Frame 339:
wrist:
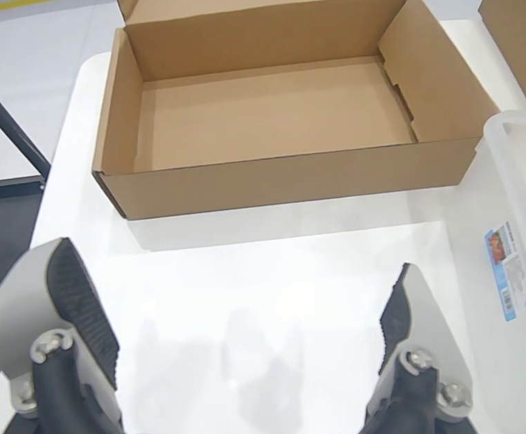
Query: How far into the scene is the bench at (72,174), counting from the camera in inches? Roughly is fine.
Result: Roughly 13 in
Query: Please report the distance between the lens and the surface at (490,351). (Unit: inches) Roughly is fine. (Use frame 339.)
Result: Roughly 9 in
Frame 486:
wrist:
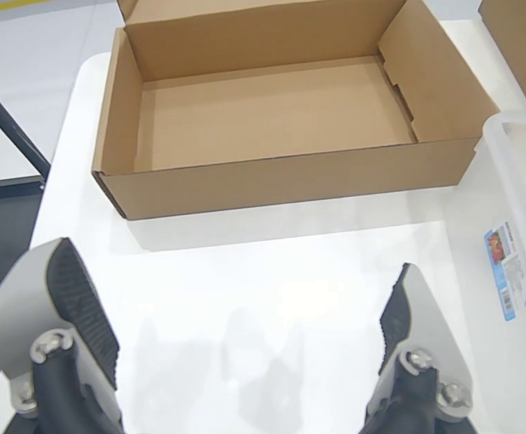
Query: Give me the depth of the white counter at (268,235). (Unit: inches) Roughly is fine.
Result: Roughly 11 in
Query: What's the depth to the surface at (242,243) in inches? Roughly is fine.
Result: Roughly 11 in
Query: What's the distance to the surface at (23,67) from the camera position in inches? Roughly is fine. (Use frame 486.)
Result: Roughly 49 in
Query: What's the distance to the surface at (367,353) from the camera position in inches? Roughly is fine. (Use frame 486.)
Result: Roughly 10 in
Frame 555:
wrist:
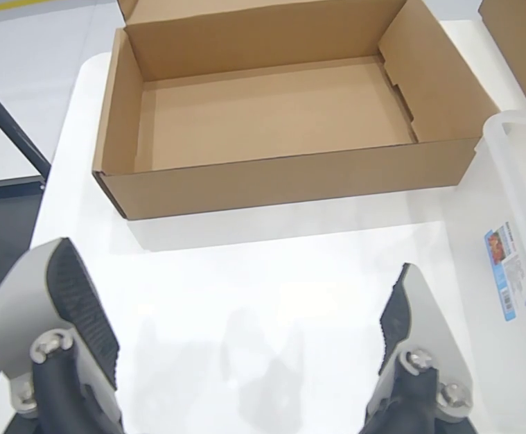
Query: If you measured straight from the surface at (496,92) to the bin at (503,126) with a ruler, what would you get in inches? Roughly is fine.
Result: Roughly 8 in
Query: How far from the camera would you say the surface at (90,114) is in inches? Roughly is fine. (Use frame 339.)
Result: Roughly 15 in
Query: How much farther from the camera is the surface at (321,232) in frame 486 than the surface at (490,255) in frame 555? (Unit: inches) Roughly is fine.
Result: 2 in
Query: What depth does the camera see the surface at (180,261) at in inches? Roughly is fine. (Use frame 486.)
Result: Roughly 11 in
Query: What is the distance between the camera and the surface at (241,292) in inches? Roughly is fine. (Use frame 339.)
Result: Roughly 10 in
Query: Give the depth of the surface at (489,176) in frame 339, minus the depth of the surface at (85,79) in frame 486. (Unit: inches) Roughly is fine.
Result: -6 in
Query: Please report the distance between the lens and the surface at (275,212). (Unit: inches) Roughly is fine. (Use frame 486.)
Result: Roughly 12 in
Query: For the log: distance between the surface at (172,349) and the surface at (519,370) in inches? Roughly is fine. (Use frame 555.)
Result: Roughly 9 in
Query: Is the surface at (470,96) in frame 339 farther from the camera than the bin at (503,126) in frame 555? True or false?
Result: True
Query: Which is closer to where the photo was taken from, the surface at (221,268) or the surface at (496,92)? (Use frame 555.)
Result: The surface at (221,268)
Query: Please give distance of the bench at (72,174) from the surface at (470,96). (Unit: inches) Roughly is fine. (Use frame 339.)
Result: Roughly 15 in
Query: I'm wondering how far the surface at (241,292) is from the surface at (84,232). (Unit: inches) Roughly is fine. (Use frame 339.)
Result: Roughly 6 in
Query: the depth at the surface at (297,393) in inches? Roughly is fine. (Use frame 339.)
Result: Roughly 9 in
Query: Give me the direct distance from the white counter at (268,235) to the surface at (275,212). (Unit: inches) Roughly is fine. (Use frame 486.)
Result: Roughly 1 in
